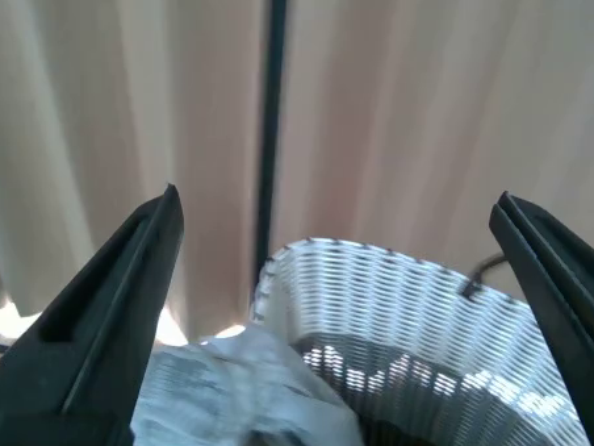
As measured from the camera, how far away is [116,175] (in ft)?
2.291

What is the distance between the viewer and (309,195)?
0.730 metres

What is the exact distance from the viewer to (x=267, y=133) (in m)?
0.649

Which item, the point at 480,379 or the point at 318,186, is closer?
the point at 480,379

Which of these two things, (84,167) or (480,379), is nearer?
(480,379)

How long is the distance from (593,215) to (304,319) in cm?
56.0

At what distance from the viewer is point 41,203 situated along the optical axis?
736 millimetres

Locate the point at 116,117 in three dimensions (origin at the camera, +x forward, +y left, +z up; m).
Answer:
(0.634, 0.266, 0.155)

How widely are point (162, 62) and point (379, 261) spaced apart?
0.408 meters

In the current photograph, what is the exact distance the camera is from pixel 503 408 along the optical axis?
50.6cm

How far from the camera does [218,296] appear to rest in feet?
2.876

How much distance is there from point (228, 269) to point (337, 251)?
34.5 centimetres

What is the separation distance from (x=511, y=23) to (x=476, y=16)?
0.049m

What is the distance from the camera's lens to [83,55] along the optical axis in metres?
0.590

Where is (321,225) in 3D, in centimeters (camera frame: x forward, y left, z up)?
(76.1, -4.4, -0.5)

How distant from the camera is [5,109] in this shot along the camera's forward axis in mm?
633

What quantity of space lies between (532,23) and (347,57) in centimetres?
24.7

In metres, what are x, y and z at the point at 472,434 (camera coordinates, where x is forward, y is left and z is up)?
(0.554, -0.234, -0.282)

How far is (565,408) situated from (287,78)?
0.531 metres

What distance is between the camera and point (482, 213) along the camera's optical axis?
2.399ft
